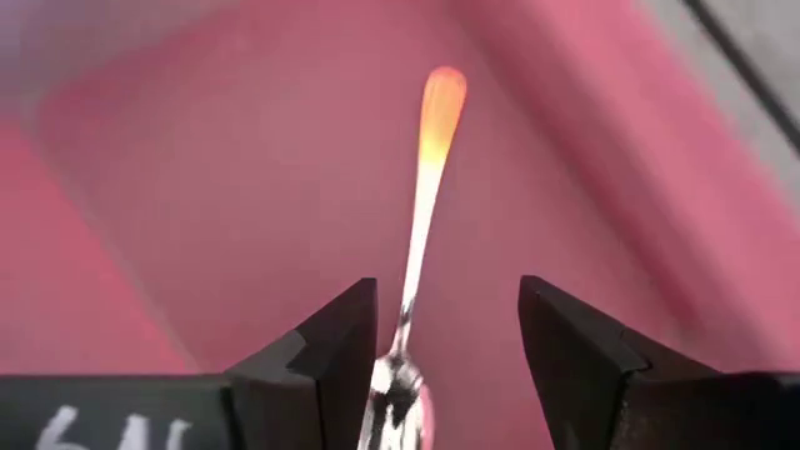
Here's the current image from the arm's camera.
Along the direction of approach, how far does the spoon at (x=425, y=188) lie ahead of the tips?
7.7 cm.
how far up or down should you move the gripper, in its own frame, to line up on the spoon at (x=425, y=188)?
0.9 cm up.
